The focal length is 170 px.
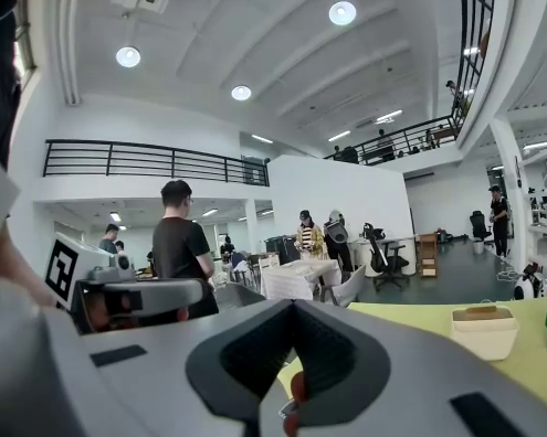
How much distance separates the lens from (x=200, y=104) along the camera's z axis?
4.485 meters

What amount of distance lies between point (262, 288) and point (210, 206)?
14.534 feet

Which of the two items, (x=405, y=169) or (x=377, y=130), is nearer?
(x=405, y=169)

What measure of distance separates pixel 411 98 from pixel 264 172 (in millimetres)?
7323

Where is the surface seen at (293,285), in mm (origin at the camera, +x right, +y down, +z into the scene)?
(202, 717, 1695)

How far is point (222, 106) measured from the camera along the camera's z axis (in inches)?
197.10

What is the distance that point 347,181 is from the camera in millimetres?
3763

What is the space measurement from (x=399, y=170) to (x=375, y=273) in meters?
3.151

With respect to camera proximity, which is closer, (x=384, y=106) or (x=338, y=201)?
(x=338, y=201)

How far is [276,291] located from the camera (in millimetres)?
1912

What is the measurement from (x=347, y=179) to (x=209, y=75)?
5310mm

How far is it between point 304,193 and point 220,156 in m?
2.761

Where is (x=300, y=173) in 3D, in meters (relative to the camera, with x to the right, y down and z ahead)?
(0.780, -1.351, 4.847)

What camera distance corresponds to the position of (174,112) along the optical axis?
396.1 cm

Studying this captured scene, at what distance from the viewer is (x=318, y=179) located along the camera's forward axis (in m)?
4.367

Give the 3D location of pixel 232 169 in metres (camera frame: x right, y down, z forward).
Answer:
(-1.327, -1.569, 5.223)

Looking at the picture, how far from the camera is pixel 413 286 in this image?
2027 mm

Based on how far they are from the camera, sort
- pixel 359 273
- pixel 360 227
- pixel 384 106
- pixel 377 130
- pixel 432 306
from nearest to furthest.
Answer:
pixel 432 306 < pixel 359 273 < pixel 360 227 < pixel 384 106 < pixel 377 130

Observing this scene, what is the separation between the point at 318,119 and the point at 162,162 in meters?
6.765

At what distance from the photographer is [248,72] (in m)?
4.403

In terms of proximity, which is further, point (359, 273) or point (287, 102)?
point (287, 102)

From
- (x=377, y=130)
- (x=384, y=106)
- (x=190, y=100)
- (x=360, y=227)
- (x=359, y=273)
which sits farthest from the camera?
(x=377, y=130)

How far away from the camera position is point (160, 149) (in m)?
3.627
